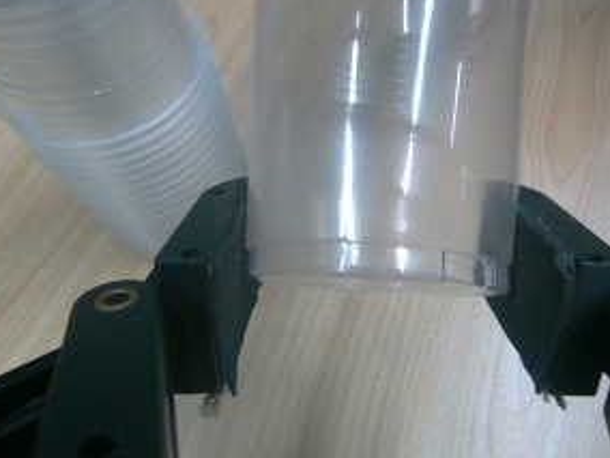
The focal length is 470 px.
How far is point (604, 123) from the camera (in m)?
0.243
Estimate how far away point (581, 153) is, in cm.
23.4
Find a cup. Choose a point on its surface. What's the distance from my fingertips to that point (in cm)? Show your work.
Where the fingertips would meet: at (366, 231), depth ≈ 11.4 cm
Cup: at (391, 41), depth ≈ 7.6 cm
Ahead = object depth − fingertip depth = 7.6 − 11.4 = -3.8 cm
Right of the fingertips ≈ 0.1 cm
Down from the fingertips ≈ -3.3 cm
Total distance = √(ahead² + right² + down²) = √((-3.8)² + 0.1² + (-3.3)²) = 5.0 cm
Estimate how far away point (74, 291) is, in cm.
21.0
